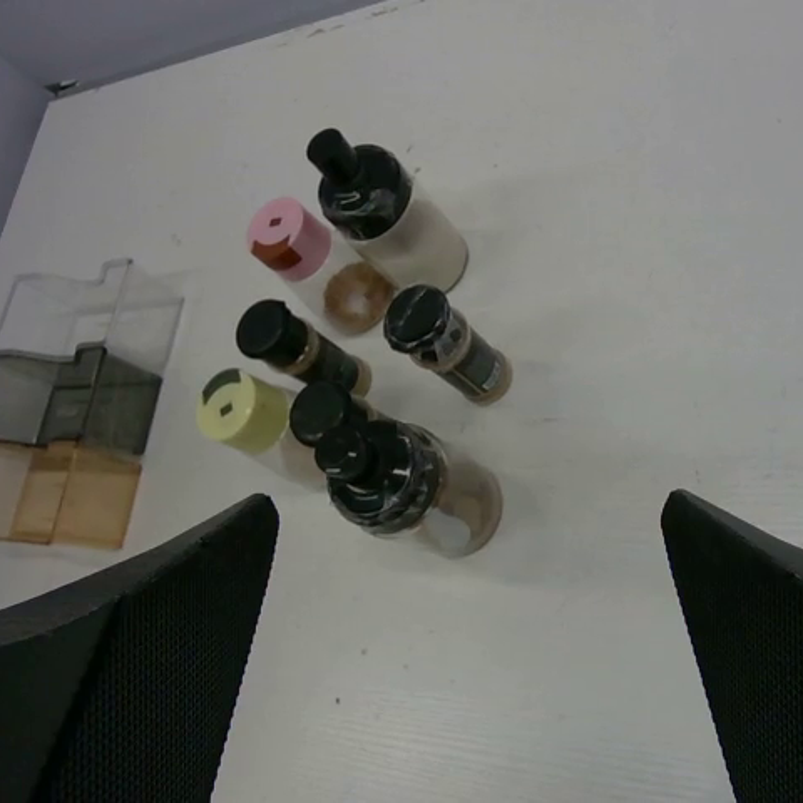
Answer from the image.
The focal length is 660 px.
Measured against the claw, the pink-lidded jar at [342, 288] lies left.
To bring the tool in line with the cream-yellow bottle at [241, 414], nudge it left.
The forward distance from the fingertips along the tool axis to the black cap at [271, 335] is 21.0cm.
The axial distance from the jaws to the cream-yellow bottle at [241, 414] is 16.4cm.
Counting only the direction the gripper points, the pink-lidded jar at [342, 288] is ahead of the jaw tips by 28.1cm.
